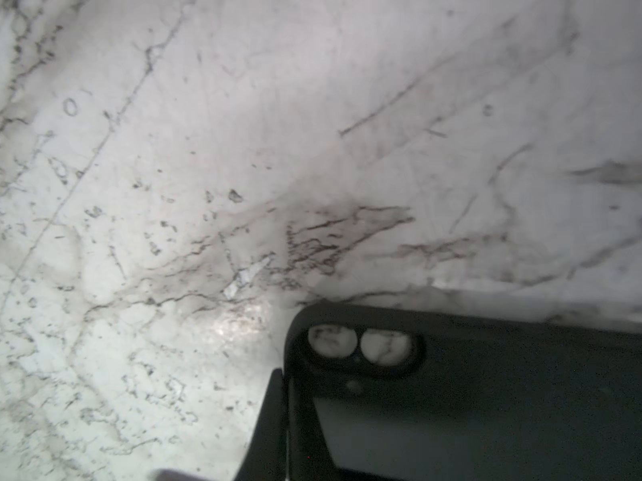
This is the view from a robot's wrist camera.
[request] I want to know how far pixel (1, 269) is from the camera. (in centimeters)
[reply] Roughly 10.3 cm from the viewpoint.
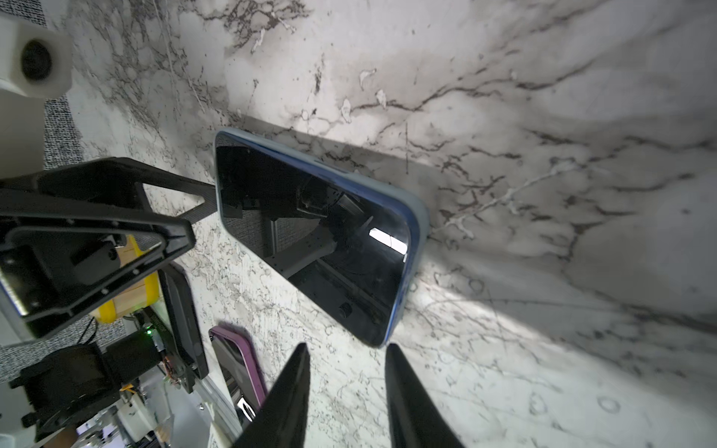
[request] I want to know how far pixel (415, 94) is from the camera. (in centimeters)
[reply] Roughly 9.8 cm from the viewpoint.
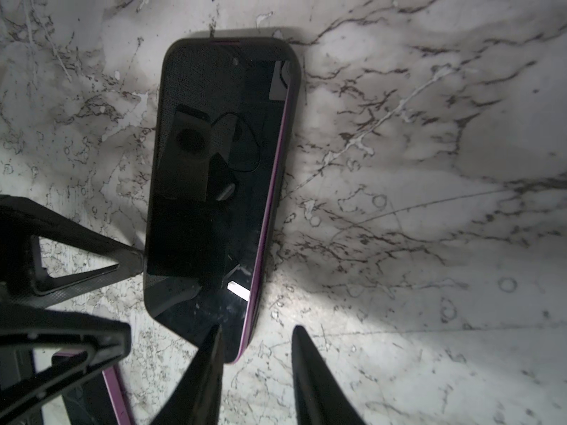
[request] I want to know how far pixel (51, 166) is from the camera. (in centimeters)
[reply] Roughly 16.4 cm from the viewpoint.
